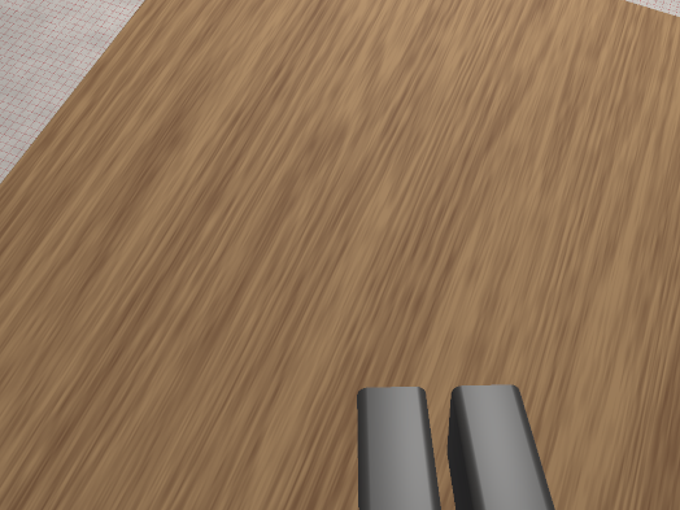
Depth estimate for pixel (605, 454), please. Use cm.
The camera is 29.2 cm from pixel (605, 454).

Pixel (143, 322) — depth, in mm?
Looks like 316 mm.

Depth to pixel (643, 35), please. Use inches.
Approximately 16.0 in.

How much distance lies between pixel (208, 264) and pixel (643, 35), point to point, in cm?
They're about 28.0 cm apart.

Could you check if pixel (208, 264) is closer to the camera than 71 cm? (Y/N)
Y

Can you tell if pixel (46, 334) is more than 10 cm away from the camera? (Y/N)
Y

